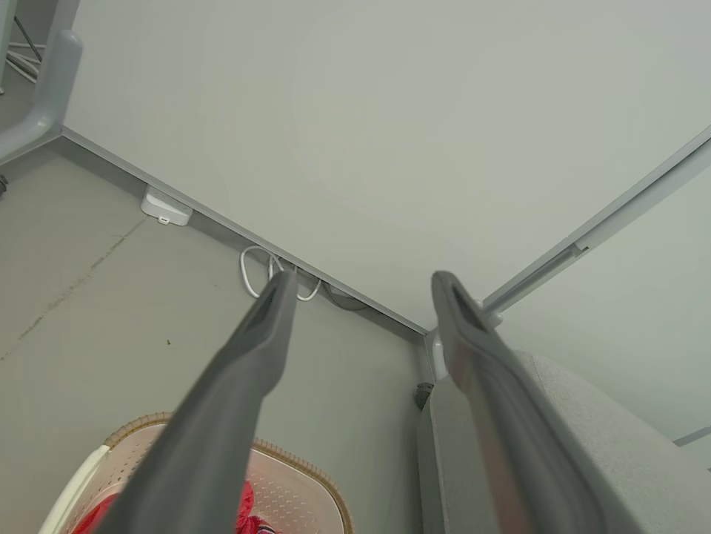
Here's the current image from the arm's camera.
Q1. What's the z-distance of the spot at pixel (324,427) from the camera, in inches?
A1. ~26.5 in.

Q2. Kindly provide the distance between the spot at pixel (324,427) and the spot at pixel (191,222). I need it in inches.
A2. ~20.0 in.

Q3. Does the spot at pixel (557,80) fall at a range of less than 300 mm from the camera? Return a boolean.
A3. False

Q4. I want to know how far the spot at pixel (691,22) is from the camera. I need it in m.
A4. ~0.496 m.

